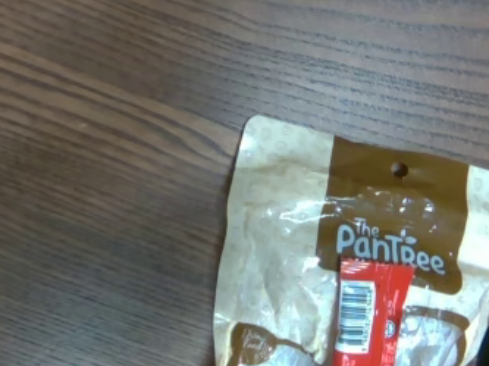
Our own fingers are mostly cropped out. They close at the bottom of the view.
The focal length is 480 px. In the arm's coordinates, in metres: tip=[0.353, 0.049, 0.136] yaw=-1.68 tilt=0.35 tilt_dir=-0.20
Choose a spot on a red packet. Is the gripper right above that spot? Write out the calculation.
Red packet: at (372, 282)
Spot straight below the gripper: (203, 219)
Error right in the picture ≈ 0.076 m
Error up in the picture ≈ -0.023 m
Picture right, in the arm's axes = (cos(yaw), sin(yaw)) = (cos(-1.68), sin(-1.68)) = (-0.109, -0.994)
Picture up, in the arm's axes = (-sin(yaw), cos(yaw)) = (0.994, -0.109)
Move = error right × picture right + error up × picture up = 0.076 × (-0.109, -0.994) + (-0.023) × (0.994, -0.109) = (-0.031, -0.073) m
Target = tip + move = (0.353, 0.049) + (-0.031, -0.073) = (0.322, -0.024) m
Distance to move = √((-0.031)² + (-0.073)²) = 0.079 m
Lined up (within 0.02 m)? 0.079 ≥ 0.02, so no
